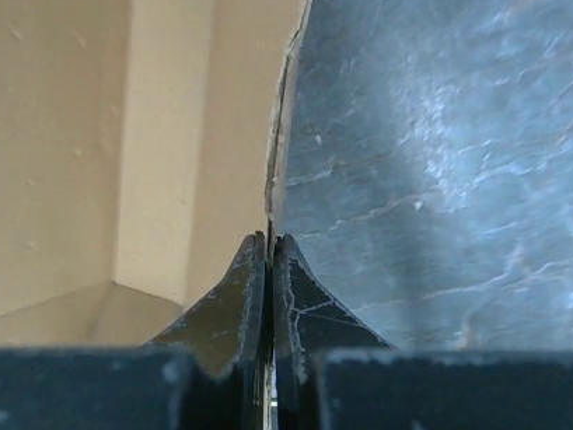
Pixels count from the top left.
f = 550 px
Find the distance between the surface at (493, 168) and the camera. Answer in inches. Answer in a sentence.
The z-distance from the camera to the surface at (493, 168) is 13.8 in.

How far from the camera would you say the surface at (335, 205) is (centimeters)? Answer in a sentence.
The range from the camera to the surface at (335, 205) is 37.4 cm.

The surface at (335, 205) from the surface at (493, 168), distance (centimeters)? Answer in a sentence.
The direct distance between the surface at (335, 205) and the surface at (493, 168) works out to 10.5 cm.

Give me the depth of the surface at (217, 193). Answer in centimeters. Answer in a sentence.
Relative to the camera, the surface at (217, 193) sits at a depth of 37.4 cm.

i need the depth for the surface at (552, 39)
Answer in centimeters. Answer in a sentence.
The distance between the lens and the surface at (552, 39) is 31.9 cm.

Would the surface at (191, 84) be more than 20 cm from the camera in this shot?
yes

